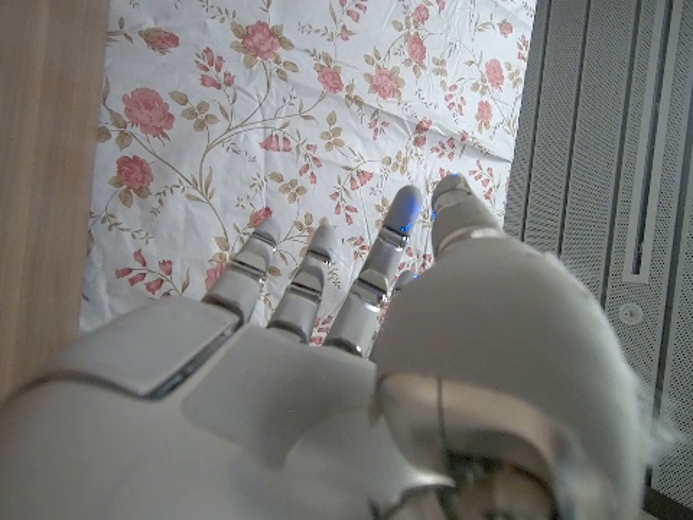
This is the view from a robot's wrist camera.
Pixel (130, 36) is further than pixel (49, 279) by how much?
4.6in.
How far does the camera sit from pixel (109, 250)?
20.0in.
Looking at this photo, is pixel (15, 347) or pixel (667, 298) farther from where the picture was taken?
Pixel (667, 298).
